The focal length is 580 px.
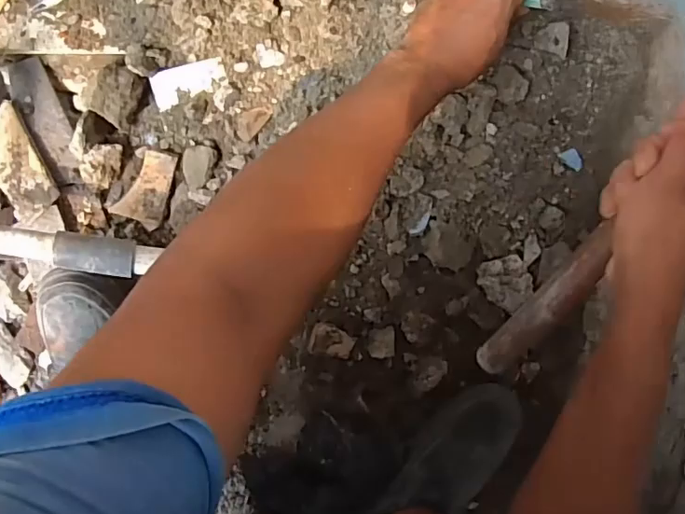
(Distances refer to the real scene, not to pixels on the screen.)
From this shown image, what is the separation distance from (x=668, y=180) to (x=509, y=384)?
387 mm

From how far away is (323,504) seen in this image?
0.56 m

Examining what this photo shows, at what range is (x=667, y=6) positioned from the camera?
42.6 centimetres

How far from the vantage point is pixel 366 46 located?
52.2cm

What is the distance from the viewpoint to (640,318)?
0.917ft

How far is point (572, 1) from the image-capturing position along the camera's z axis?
49.9 cm

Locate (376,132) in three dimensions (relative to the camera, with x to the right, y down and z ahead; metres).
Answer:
(0.021, -0.077, 0.348)

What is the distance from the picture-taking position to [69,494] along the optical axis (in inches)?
6.49

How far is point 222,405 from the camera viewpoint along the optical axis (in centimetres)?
25.4

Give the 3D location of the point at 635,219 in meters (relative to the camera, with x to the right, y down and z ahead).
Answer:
(0.158, -0.019, 0.281)

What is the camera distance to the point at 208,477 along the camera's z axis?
0.21 metres

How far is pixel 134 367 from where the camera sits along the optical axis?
234mm

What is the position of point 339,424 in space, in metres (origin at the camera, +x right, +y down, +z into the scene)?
(-0.003, 0.171, 0.568)
